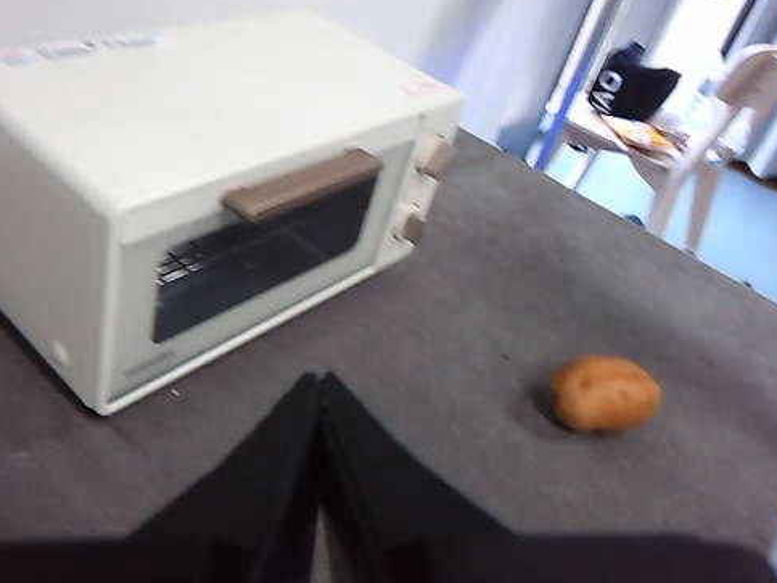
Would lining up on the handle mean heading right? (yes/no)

No

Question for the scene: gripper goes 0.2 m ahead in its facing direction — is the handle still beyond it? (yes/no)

Yes

